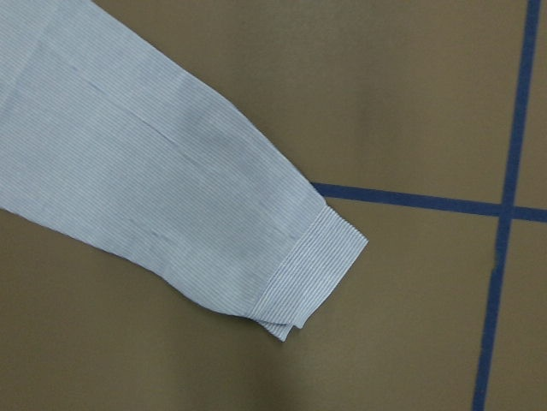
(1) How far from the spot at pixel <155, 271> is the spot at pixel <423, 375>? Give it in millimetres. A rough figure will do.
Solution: 227 millimeters
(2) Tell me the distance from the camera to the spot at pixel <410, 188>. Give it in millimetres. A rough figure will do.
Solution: 304 millimeters
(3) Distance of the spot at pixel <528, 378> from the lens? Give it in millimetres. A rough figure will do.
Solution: 310 millimeters
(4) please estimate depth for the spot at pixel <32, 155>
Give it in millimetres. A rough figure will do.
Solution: 308 millimeters
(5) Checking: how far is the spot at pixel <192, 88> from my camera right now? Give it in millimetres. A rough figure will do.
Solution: 303 millimeters
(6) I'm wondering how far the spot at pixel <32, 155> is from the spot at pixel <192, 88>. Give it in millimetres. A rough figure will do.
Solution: 136 millimeters
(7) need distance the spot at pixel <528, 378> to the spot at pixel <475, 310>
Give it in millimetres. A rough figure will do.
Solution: 70 millimeters
